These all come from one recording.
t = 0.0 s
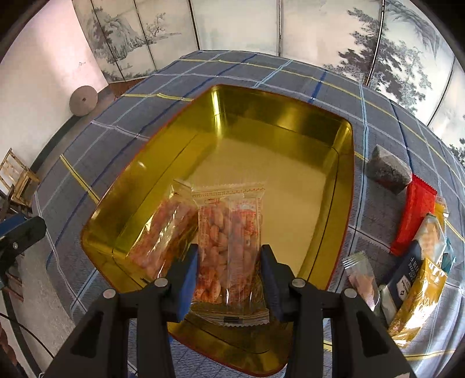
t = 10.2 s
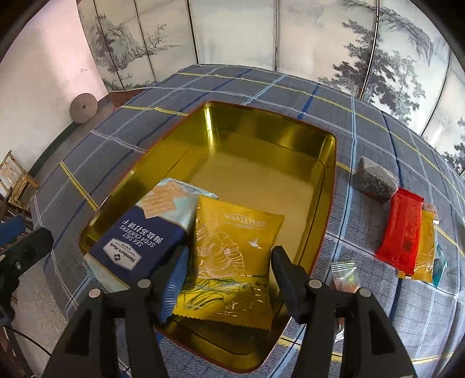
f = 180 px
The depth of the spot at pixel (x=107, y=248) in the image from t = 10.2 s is 10 centimeters.
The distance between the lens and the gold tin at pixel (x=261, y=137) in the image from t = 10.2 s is 23 centimeters.
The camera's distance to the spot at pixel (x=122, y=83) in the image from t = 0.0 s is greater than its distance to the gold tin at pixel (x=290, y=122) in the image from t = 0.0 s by 114 centimeters.
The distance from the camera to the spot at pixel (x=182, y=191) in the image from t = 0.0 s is 17 centimeters.
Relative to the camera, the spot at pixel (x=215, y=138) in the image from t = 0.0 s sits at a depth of 21 centimeters.
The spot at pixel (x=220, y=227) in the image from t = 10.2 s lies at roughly 13 centimeters from the camera.
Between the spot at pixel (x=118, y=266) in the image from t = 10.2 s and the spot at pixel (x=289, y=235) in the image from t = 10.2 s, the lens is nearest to the spot at pixel (x=118, y=266) in the image from t = 10.2 s.
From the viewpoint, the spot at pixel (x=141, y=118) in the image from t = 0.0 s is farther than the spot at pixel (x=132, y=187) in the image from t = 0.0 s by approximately 11 centimeters.
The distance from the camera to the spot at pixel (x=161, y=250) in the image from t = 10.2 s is 11 centimeters.
